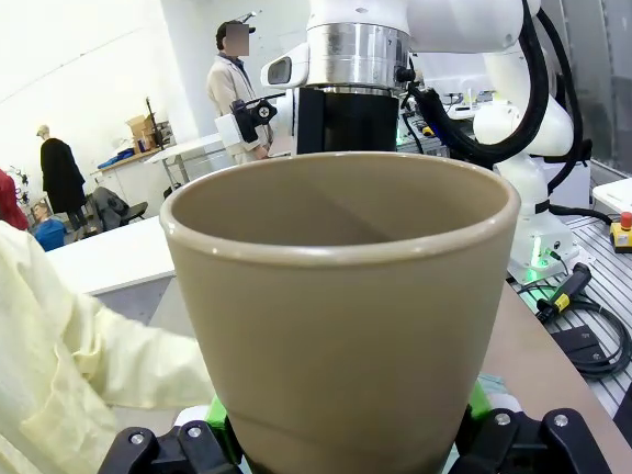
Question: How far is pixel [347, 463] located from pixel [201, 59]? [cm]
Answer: 428.2 cm

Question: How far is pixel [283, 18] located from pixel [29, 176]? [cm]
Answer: 377.3 cm

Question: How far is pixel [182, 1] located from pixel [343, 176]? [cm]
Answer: 426.7 cm

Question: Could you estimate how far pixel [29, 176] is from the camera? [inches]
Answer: 166.2 in

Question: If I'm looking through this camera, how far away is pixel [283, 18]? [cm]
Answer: 401.8 cm

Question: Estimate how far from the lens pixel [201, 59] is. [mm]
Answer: 3734 mm

